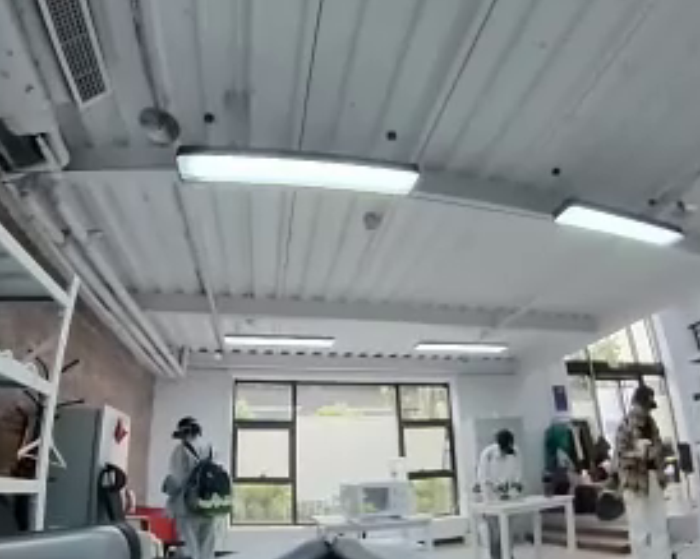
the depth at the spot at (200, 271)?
Estimated at 3.381 m.
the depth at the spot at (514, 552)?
Estimated at 3.852 m.
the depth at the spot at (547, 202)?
Estimated at 2.653 m.
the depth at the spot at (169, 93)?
Estimated at 1.687 m.
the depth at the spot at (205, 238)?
Estimated at 3.054 m.
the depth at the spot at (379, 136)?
Estimated at 2.295 m.
